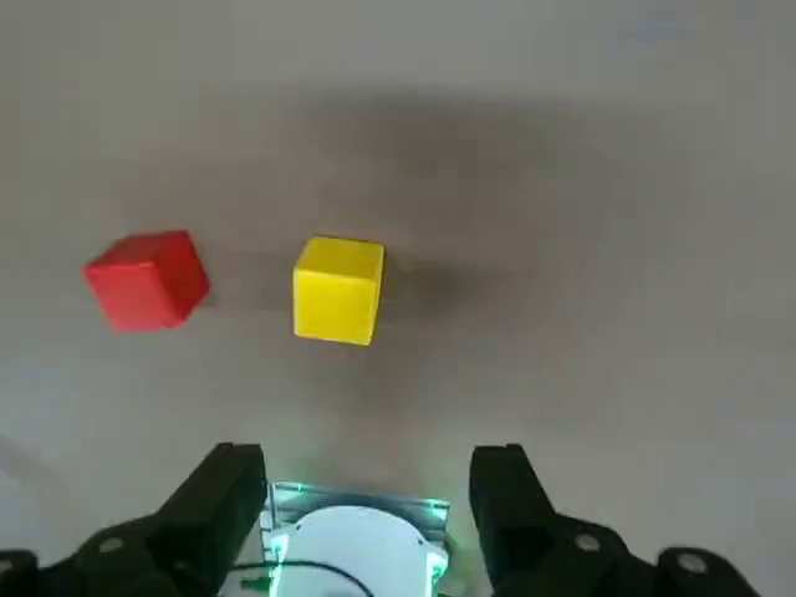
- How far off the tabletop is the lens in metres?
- 0.291 m
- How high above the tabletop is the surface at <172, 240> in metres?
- 0.016 m
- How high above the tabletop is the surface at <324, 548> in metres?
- 0.047 m
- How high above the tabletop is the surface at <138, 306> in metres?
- 0.051 m
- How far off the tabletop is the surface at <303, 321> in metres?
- 0.052 m
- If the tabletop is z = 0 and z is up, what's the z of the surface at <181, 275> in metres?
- 0.026 m
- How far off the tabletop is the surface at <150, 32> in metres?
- 0.000 m
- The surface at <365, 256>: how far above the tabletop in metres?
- 0.022 m
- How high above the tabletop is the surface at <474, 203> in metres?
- 0.000 m
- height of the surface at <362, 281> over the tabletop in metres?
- 0.051 m
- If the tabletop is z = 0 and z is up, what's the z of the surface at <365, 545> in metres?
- 0.043 m
